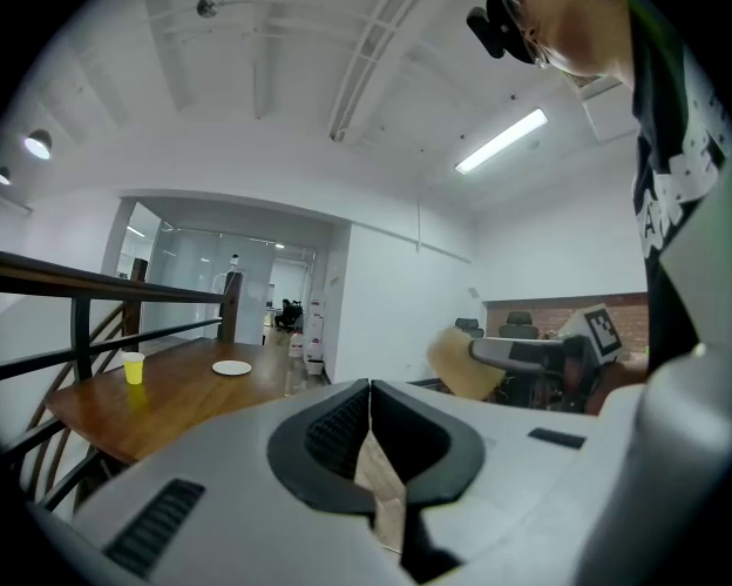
[request] Which sits in front relative to the camera, point (375, 249) or point (271, 317)?
[reply] Point (375, 249).
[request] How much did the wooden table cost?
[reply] Can't tell from the photo.
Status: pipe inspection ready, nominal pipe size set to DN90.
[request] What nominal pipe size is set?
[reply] DN90
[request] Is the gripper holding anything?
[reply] No, its black fingers don't appear to be holding anything.
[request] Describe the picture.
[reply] A wide-angle gripper view of a white-walled office shows a wooden table with a yellow cup and a white plate beside a railing, with a person on the right and office chairs near a brick wall.
[request] Which is the more faraway one, point (395, 254) or the plate near (231, 366)?
[reply] Point (395, 254).
